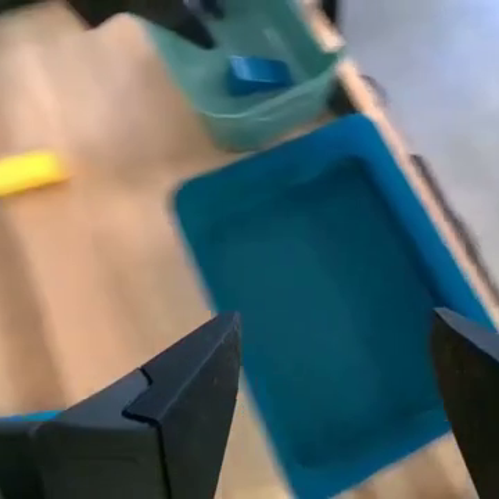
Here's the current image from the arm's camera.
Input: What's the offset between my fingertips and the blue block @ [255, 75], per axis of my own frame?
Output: 53 millimetres left; 62 millimetres up; 383 millimetres forward
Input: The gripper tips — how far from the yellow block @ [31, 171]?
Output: 398 millimetres
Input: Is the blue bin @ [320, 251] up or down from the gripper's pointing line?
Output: Down
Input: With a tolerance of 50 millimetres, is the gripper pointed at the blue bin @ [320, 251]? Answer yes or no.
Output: No
